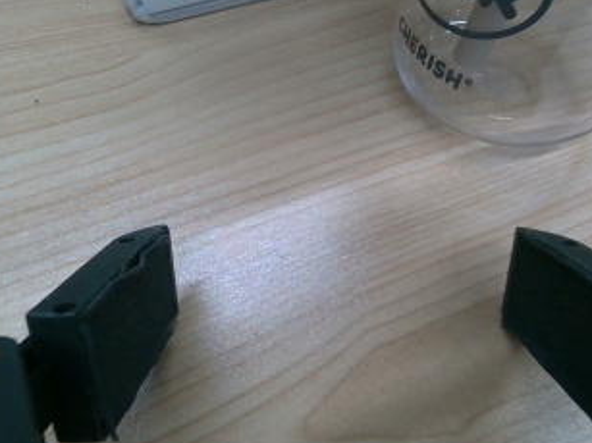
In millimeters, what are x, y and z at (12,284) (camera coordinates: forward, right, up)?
(106, -72, -16)

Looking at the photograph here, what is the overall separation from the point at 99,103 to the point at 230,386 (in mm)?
100

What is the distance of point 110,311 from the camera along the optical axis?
2.58 inches

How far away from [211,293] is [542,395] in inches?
3.16

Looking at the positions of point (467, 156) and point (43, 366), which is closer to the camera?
point (43, 366)

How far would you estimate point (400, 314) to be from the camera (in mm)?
102

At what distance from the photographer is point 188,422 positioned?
0.296ft

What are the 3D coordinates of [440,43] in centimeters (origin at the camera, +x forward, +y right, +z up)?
(10.7, 3.7, 4.6)

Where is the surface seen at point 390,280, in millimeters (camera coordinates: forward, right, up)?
(106, 24, -15)

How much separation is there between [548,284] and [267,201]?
2.79 inches

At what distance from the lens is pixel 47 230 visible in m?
0.114

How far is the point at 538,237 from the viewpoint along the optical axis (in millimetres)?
80

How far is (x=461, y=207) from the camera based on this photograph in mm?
116

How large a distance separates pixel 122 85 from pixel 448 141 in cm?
10.7

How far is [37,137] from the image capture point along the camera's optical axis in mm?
129

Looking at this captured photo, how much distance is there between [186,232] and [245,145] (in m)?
0.033

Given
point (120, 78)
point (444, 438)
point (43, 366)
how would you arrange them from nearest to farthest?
point (43, 366), point (444, 438), point (120, 78)

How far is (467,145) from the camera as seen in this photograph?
12.7 cm

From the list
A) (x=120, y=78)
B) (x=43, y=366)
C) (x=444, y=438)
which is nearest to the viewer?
(x=43, y=366)

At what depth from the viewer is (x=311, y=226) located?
4.48 inches

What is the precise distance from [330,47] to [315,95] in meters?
0.024

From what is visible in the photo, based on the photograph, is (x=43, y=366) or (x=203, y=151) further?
(x=203, y=151)

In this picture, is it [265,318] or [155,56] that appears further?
[155,56]
